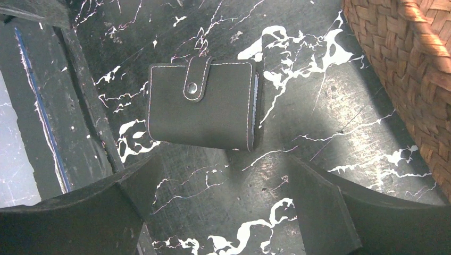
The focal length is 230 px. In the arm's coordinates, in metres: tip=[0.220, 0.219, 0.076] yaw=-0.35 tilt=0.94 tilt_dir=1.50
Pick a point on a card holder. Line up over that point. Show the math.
Card holder: at (204, 90)
Where the gripper would land: (243, 152)
Error right in the image ≈ -0.032 m
Error up in the image ≈ 0.054 m
Image right, in the arm's axes = (cos(yaw), sin(yaw)) = (cos(-0.35), sin(-0.35)) = (0.939, -0.343)
Image up, in the arm's axes = (-sin(yaw), cos(yaw)) = (0.343, 0.939)
Move = error right × image right + error up × image up = -0.032 × (0.939, -0.343) + 0.054 × (0.343, 0.939) = (-0.012, 0.062) m
Goal = tip + move = (0.220, 0.219) + (-0.012, 0.062) = (0.208, 0.281) m
Distance to move = √((-0.012)² + 0.062²) = 0.063 m
Lined up already (within 0.02 m)? 0.063 ≥ 0.02, so no
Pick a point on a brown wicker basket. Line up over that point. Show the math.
Brown wicker basket: at (401, 27)
Where the gripper would land: (243, 152)
Error right in the image ≈ 0.096 m
Error up in the image ≈ 0.067 m
Image right, in the arm's axes = (cos(yaw), sin(yaw)) = (cos(-0.35), sin(-0.35)) = (0.939, -0.343)
Image up, in the arm's axes = (-sin(yaw), cos(yaw)) = (0.343, 0.939)
Move = error right × image right + error up × image up = 0.096 × (0.939, -0.343) + 0.067 × (0.343, 0.939) = (0.113, 0.030) m
Goal = tip + move = (0.220, 0.219) + (0.113, 0.030) = (0.333, 0.249) m
Distance to move = √(0.113² + 0.030²) = 0.117 m
Lined up already (within 0.02 m)? 0.117 ≥ 0.02, so no
